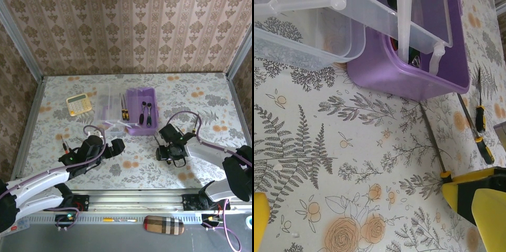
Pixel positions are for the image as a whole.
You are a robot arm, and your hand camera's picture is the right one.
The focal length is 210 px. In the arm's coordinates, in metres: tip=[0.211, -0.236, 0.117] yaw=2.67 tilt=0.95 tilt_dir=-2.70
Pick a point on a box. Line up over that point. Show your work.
Box: pixel (407, 79)
Where the gripper would land: (289, 191)
Offset right in the picture ≈ 0.085 m
Offset up in the picture ≈ 0.105 m
Picture right, in the arm's axes = (cos(yaw), sin(yaw)) = (cos(2.67), sin(2.67)) = (-0.891, 0.454)
Picture up, in the arm's axes = (-sin(yaw), cos(yaw)) = (-0.454, -0.891)
Move = offset right * picture right + offset up * picture up = 0.085 * (-0.891, 0.454) + 0.105 * (-0.454, -0.891) = (-0.123, -0.055) m
New position = tip + move = (0.211, -0.236) + (-0.123, -0.055) = (0.088, -0.291) m
Length of the move = sqrt((-0.123)^2 + (-0.055)^2) = 0.135 m
Lined up before moving (within 0.02 m)? 0.135 >= 0.02, so no
